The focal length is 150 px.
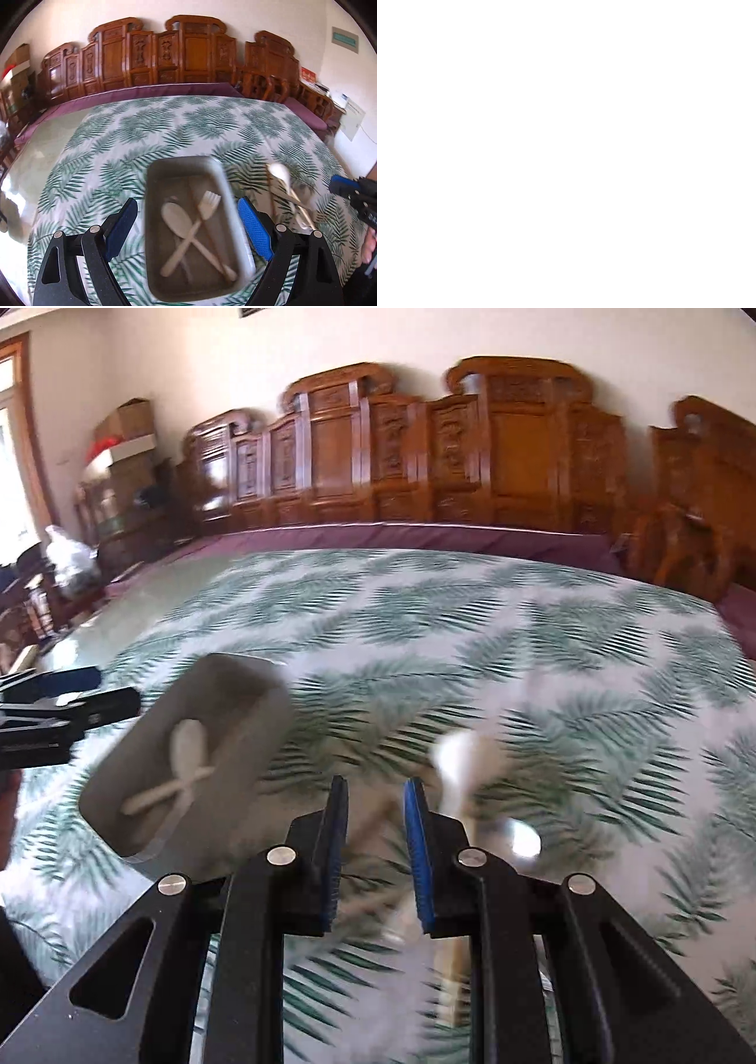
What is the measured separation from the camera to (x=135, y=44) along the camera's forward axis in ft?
2.808

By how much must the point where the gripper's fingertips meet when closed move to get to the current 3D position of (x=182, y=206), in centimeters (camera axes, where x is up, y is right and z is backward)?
(-4.2, -0.9, -10.3)

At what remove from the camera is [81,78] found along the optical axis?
0.907 meters

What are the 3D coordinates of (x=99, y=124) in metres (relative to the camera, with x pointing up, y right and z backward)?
(0.121, -0.303, -0.414)

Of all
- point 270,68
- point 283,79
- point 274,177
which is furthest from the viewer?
point 270,68

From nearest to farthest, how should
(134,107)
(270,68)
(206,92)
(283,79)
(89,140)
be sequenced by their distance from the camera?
(89,140), (134,107), (283,79), (206,92), (270,68)

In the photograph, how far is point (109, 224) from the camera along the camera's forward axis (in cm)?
7.6

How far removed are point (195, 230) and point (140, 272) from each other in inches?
4.23

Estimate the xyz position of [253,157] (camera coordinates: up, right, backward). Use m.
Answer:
(0.008, 0.160, -0.328)

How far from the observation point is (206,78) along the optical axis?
3.564 feet

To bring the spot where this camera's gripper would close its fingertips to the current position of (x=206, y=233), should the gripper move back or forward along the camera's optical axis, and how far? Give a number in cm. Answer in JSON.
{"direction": "forward", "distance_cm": 7.2}

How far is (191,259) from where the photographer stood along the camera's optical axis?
0.568ft

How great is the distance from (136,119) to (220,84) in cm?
93.9

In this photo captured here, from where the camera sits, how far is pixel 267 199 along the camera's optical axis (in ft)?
0.807

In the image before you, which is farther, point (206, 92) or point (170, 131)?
point (206, 92)

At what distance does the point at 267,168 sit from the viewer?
0.988 ft

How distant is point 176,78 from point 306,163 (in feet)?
3.634

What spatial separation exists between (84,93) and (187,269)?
4.904 ft

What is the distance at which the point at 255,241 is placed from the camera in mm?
77

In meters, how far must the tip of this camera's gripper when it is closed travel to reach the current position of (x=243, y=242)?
0.099

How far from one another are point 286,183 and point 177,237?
0.784ft

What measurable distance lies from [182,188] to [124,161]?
0.148 metres

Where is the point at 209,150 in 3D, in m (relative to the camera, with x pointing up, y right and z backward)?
(0.022, 0.049, -0.337)

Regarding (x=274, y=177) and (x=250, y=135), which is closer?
(x=274, y=177)

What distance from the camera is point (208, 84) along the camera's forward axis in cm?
106.0

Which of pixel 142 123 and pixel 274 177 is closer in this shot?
pixel 274 177

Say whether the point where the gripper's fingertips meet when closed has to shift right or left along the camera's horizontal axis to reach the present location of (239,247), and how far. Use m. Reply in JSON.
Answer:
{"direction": "right", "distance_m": 0.070}
